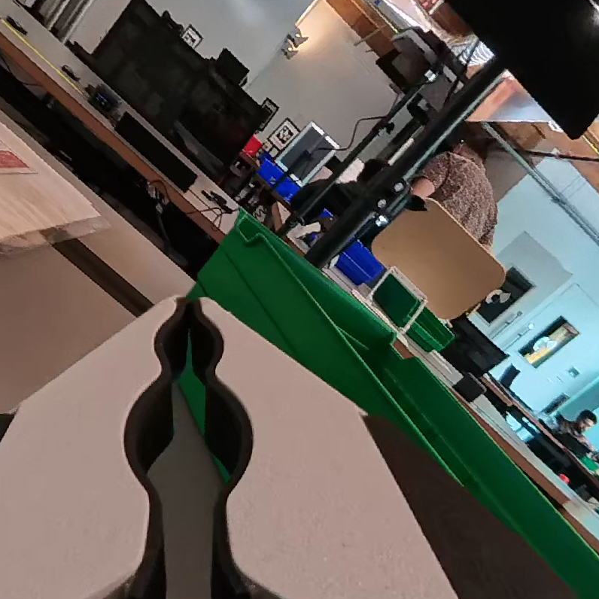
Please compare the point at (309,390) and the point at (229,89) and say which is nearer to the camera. the point at (309,390)
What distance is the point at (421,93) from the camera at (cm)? approx. 164.6 centimetres
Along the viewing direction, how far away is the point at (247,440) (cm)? approx. 9.1 centimetres
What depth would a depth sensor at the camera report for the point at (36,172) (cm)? approx. 47.0 centimetres
